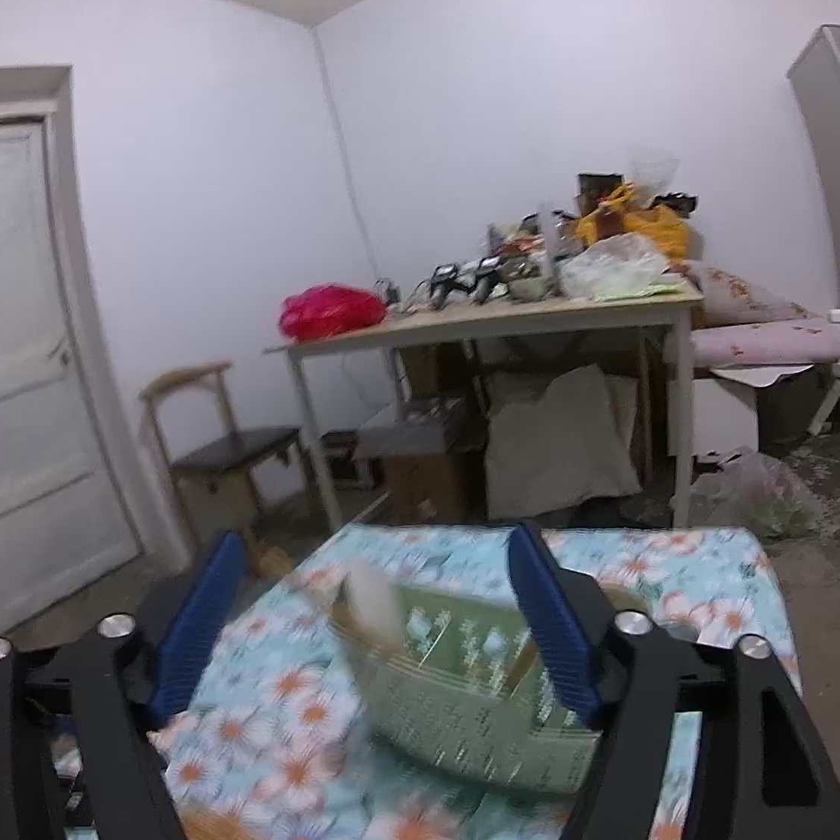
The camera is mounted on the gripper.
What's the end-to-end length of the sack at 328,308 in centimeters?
29.6 centimetres
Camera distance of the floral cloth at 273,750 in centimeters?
28.7 centimetres
